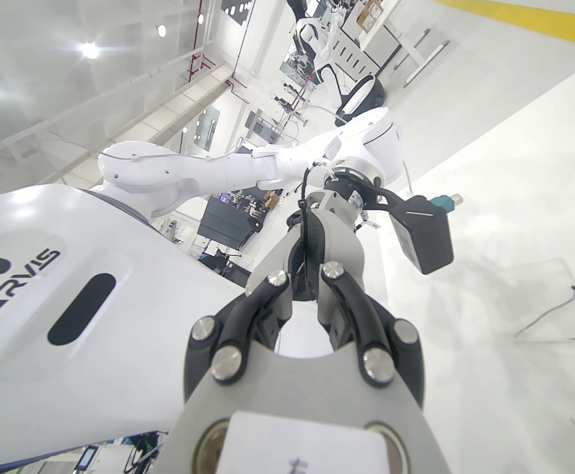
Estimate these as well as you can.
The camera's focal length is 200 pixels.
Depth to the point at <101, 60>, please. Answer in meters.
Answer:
3.436 meters
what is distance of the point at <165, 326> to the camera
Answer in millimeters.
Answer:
261 millimeters
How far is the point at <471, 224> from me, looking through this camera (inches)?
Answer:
15.3 inches
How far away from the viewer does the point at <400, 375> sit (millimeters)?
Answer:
61 millimeters
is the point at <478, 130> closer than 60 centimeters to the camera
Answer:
No
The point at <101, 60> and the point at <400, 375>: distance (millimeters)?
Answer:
5644 millimeters
